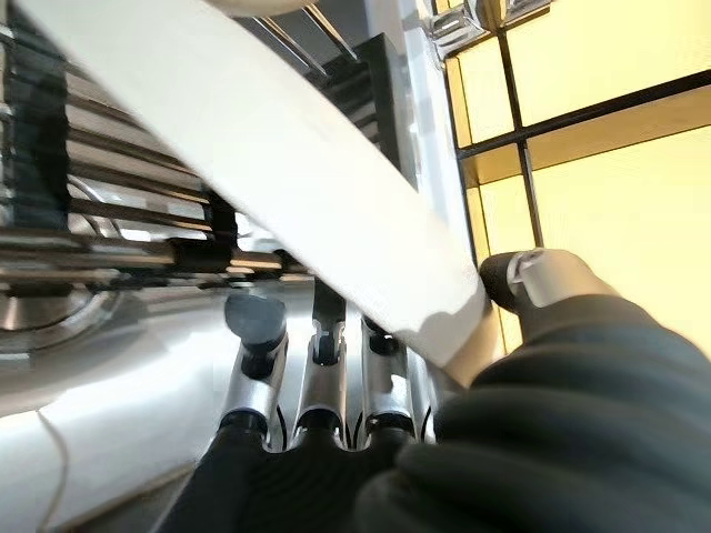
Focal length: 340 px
[INFO] camera range to point x=681, y=323: 33cm
[INFO] measured depth of point x=516, y=169: 38cm
[INFO] Euclidean distance point x=516, y=169 to point x=681, y=323: 22cm
